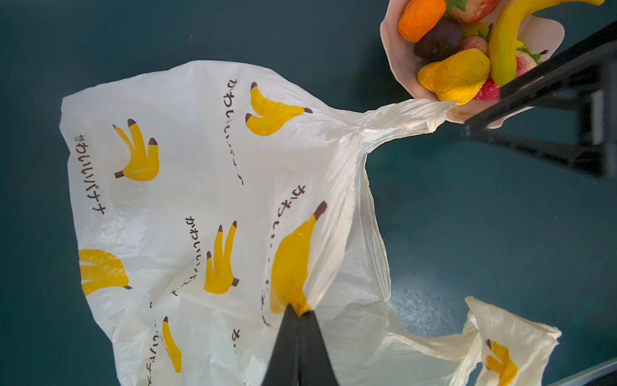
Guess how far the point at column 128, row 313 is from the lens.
Roughly 189 millimeters.
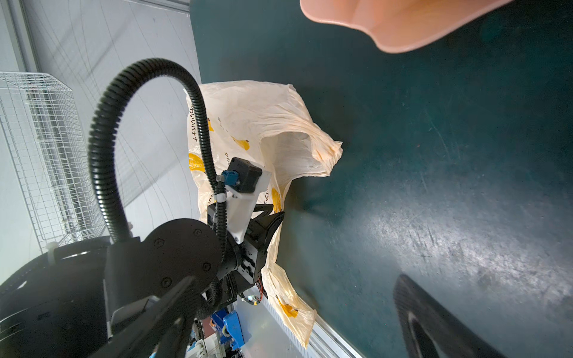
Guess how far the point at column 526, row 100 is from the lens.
Roughly 122 millimeters.
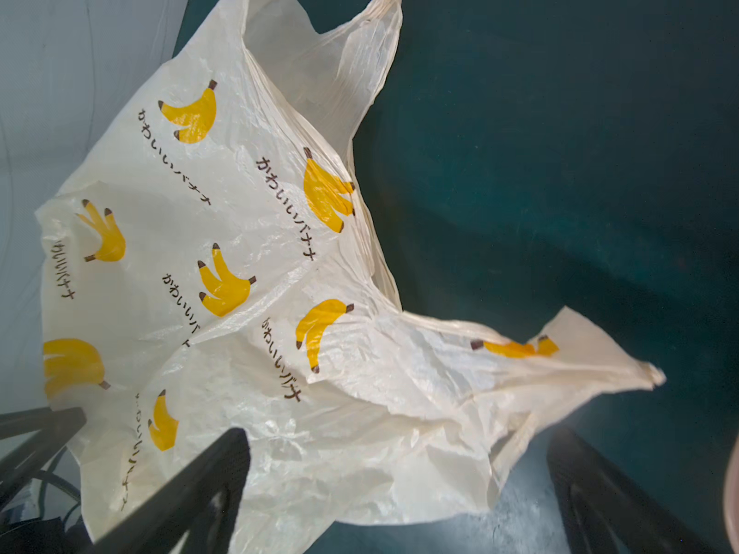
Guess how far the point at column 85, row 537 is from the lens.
Roughly 347 millimeters.
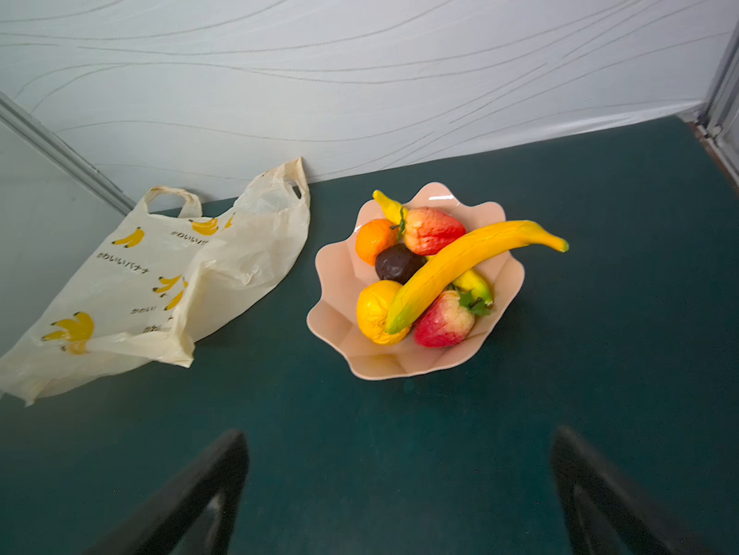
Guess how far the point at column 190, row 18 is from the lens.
Roughly 459 millimeters.
